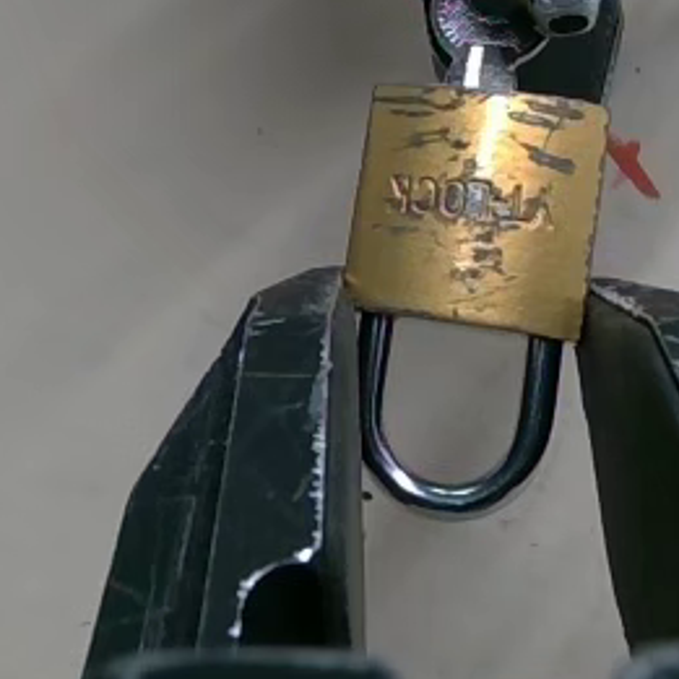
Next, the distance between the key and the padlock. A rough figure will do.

2 centimetres

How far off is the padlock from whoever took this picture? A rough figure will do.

10 centimetres

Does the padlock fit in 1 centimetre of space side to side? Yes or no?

no

